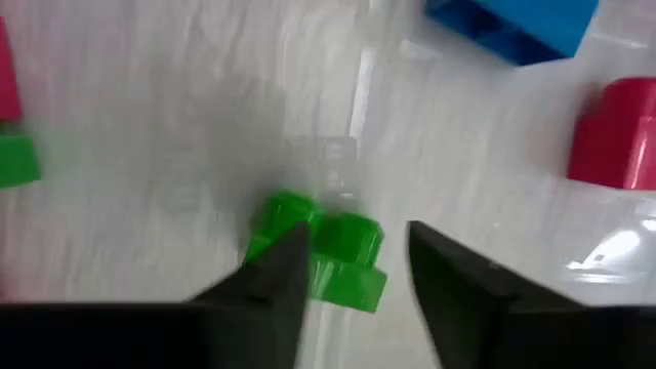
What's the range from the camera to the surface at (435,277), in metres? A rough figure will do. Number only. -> 0.09
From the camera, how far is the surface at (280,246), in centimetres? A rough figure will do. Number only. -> 8
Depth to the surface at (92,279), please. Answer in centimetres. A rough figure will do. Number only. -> 15
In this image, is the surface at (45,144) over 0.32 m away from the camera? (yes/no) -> no
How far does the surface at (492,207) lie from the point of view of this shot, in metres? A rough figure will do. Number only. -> 0.19
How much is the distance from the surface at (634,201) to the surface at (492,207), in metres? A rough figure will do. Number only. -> 0.10
